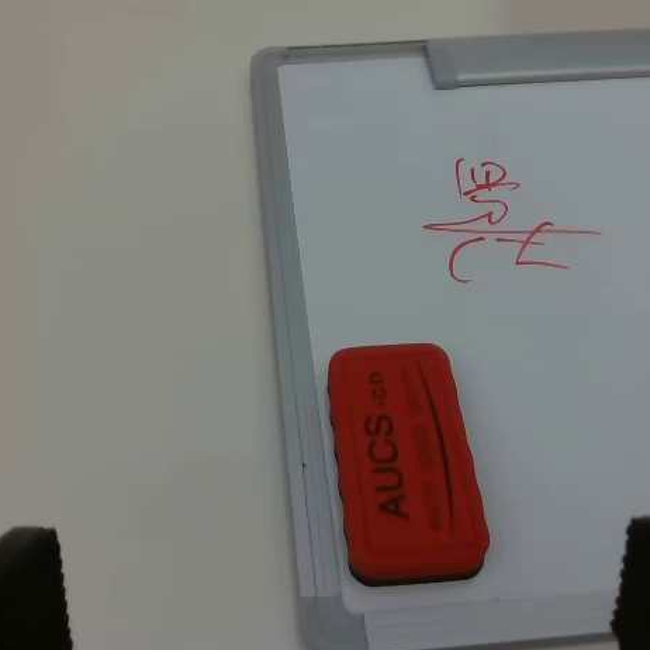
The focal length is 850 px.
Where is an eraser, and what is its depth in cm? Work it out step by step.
Pixel: (404, 466)
Edge pixels: (338, 472), (472, 455)
Size in pixels = sqrt((472 - 338)^2 + (472 - 455)^2) = 135 px
Real size: about 5.9 cm
Distance = focal length * real size / size in pixels = 850 * 5.9 / 135 = 37.1 cm
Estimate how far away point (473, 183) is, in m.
0.51
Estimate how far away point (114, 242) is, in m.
0.48
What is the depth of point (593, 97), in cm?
56.2
